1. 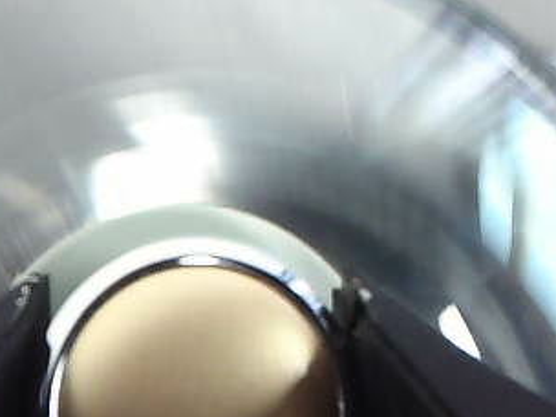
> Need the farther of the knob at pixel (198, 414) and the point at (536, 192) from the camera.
the point at (536, 192)
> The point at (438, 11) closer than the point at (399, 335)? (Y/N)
N
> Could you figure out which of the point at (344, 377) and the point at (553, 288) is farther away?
the point at (553, 288)
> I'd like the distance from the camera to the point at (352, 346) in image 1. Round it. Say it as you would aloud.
twelve centimetres
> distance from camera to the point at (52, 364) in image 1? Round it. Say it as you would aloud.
eleven centimetres
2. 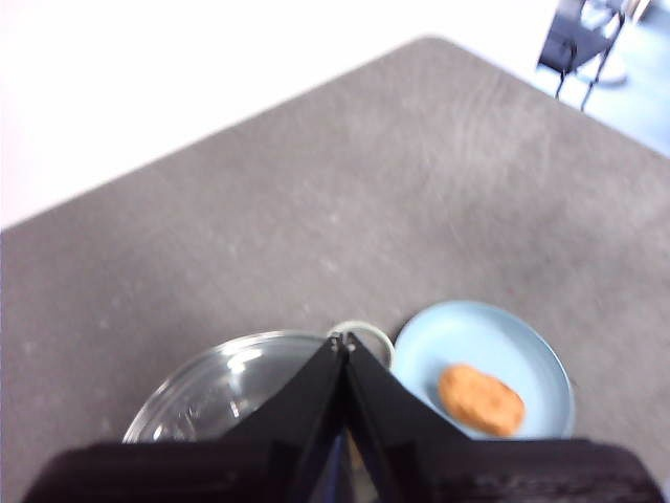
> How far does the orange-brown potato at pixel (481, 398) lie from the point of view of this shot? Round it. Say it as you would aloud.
forty-nine centimetres
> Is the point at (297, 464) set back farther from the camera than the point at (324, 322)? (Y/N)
N
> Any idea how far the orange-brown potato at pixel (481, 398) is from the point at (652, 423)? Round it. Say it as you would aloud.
twenty-two centimetres
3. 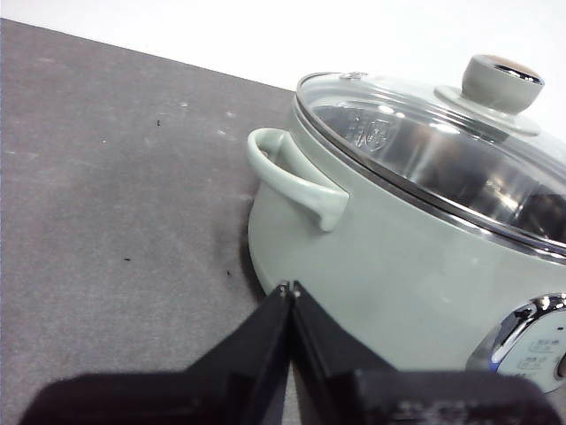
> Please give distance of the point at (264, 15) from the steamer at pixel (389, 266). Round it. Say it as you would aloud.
sixty-two centimetres
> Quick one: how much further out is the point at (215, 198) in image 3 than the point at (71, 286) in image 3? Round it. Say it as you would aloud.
thirteen centimetres
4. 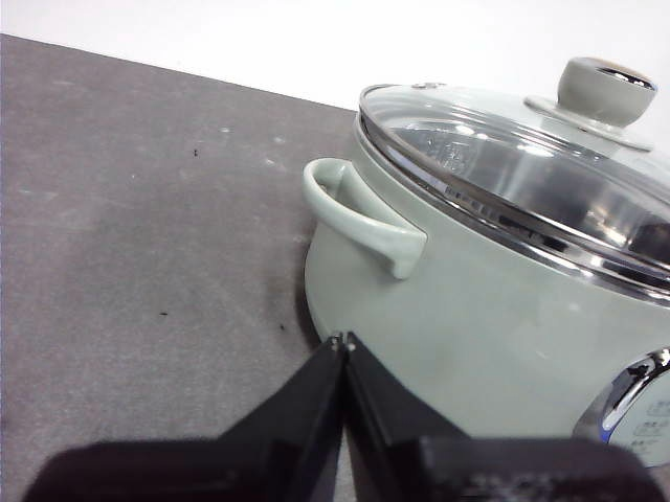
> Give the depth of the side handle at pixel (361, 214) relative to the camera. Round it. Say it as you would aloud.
twenty-three centimetres
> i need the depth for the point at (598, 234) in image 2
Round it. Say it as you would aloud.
seventy-one centimetres
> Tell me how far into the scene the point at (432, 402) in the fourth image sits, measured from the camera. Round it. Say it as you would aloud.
twenty-three centimetres
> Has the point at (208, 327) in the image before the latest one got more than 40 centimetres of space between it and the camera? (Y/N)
N
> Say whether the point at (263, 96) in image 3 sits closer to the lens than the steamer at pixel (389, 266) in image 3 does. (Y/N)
N
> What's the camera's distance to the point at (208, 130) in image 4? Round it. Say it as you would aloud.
fifty-five centimetres
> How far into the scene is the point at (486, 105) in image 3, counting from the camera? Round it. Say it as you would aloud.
twenty-seven centimetres
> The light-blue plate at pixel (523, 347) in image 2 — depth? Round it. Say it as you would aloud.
fifty-eight centimetres
